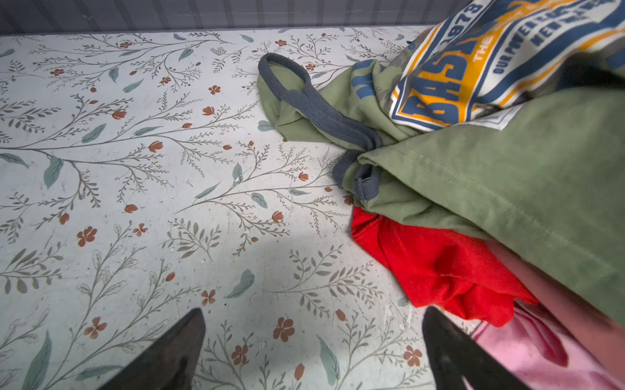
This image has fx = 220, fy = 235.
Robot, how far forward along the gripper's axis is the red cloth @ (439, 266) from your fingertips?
about 0.075 m
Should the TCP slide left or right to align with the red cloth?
right
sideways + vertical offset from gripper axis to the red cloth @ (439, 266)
0.107 m right and 0.044 m down
